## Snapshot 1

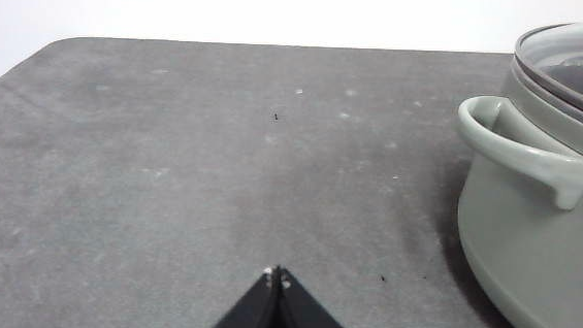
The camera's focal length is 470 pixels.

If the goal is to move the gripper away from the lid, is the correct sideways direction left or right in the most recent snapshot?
left
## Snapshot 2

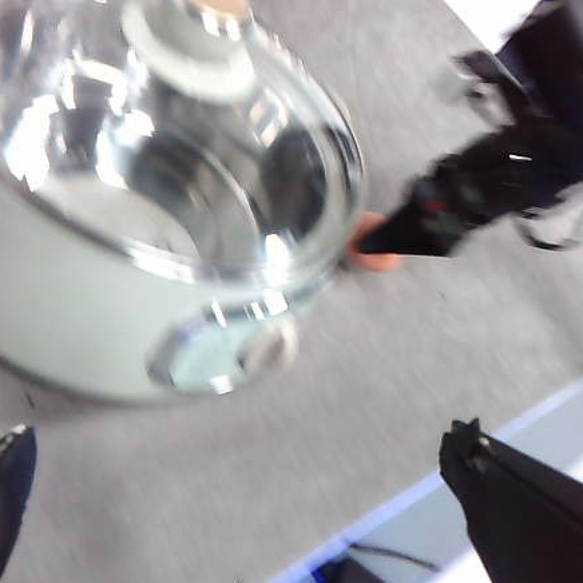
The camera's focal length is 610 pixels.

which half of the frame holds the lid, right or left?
left
